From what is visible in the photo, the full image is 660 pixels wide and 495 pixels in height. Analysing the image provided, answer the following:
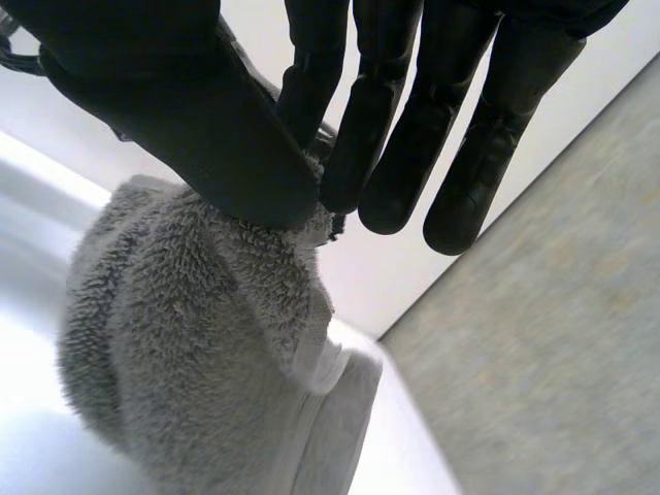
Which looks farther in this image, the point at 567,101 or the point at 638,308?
the point at 567,101

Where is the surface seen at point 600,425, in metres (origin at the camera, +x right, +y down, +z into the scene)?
(0.392, 0.259, 0.575)

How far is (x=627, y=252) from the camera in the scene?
0.67 meters

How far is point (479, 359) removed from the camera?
0.77 meters

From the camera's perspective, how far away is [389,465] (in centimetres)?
58.5

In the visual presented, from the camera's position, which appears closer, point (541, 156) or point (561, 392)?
point (561, 392)

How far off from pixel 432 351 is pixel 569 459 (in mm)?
320

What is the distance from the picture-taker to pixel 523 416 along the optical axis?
0.66 metres

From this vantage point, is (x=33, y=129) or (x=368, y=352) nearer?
(x=33, y=129)

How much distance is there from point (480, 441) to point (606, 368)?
236 millimetres

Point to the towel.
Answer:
[206, 360]

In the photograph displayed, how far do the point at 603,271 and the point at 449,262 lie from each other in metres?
0.31

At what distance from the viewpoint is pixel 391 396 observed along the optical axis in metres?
0.78

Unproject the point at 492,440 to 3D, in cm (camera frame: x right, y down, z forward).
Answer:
(27.8, 33.0, 67.6)

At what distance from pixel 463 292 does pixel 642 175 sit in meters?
0.39

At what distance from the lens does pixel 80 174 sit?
2.386ft

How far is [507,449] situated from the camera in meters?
0.65

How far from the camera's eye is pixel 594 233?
72.5 cm
